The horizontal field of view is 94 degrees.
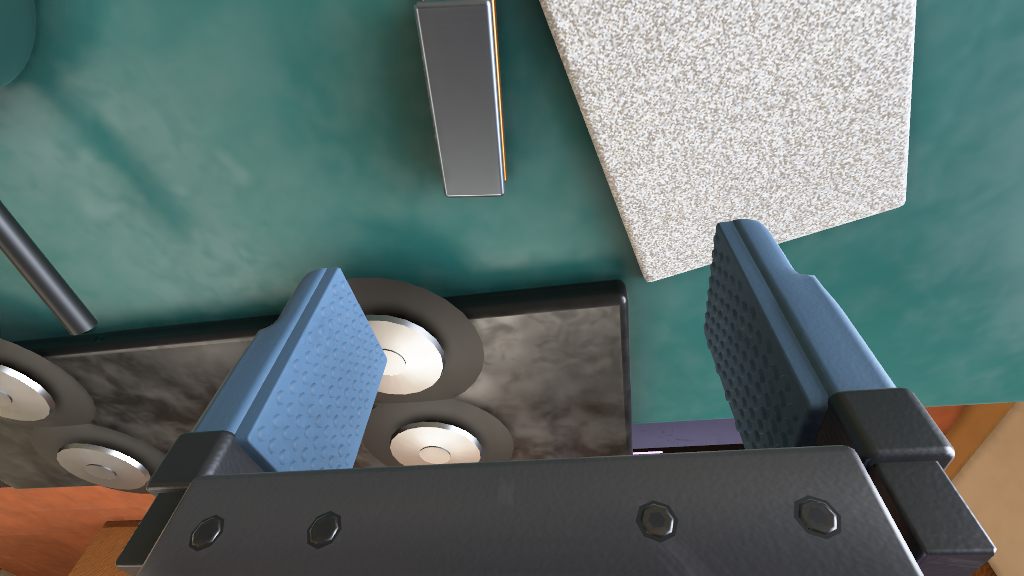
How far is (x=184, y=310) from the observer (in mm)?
538

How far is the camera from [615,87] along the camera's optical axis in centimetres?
34.6

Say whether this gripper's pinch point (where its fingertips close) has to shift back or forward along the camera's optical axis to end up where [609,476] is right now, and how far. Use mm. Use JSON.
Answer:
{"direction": "back", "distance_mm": 69}

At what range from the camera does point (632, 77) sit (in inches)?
13.44

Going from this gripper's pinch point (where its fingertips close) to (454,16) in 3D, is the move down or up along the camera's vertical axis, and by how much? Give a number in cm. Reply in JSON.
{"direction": "up", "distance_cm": 17.5}

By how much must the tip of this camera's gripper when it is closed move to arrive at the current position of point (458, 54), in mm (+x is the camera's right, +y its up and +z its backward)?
(-40, 158, -185)

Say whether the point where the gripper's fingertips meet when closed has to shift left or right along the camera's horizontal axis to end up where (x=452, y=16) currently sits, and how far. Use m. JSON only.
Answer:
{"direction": "left", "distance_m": 0.042}

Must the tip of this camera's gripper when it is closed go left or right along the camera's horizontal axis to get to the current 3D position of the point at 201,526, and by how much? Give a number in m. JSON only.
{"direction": "left", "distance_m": 0.048}

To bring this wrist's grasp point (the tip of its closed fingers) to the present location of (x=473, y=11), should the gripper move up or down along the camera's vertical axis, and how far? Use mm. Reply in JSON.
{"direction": "up", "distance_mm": 177}

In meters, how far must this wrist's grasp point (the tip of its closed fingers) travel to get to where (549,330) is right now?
0.35

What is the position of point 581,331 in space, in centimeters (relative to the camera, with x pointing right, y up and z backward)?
(7.0, -4.4, -47.8)

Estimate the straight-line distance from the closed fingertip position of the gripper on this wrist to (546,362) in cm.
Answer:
38.9

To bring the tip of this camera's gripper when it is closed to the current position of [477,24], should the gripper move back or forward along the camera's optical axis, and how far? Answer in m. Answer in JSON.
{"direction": "forward", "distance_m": 0.173}

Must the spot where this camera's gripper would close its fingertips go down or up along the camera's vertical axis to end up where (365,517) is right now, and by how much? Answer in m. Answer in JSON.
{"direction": "down", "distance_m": 0.027}

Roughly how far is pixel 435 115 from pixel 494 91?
4.6 cm

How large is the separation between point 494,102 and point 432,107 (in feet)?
0.15

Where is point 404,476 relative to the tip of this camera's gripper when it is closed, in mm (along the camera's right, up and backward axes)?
(-20, -23, 64)

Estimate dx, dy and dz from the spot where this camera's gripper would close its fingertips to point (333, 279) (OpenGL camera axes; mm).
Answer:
(-50, 6, 8)

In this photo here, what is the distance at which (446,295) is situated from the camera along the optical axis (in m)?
0.50

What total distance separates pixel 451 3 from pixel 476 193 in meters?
0.13
